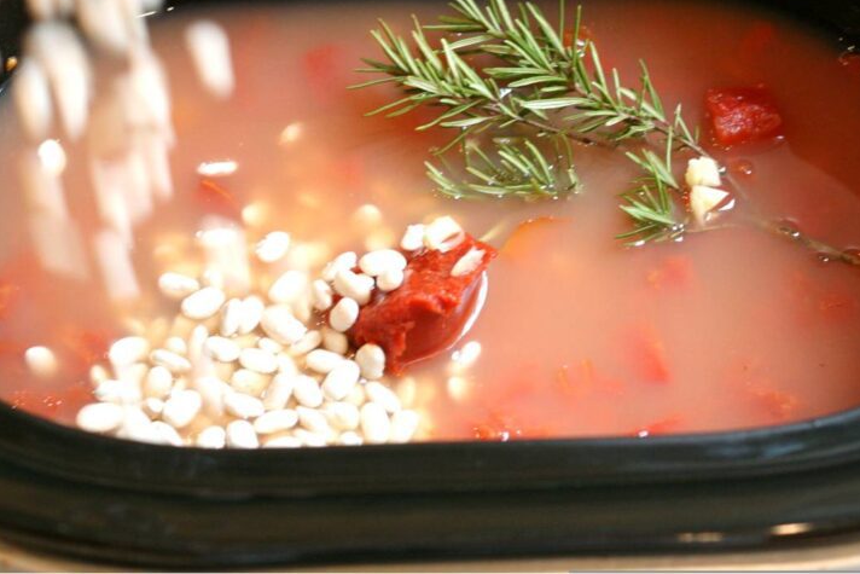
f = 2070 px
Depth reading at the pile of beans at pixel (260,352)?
481mm.
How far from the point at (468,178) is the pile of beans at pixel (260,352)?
74mm.
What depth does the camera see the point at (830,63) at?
543mm.
